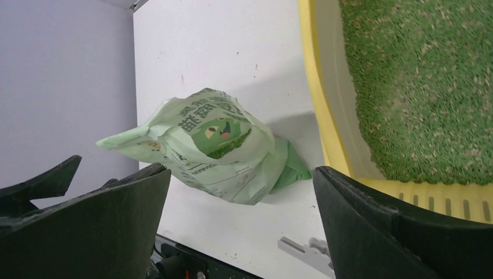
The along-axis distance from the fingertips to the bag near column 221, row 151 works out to 2.6in.
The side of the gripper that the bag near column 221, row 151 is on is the left.
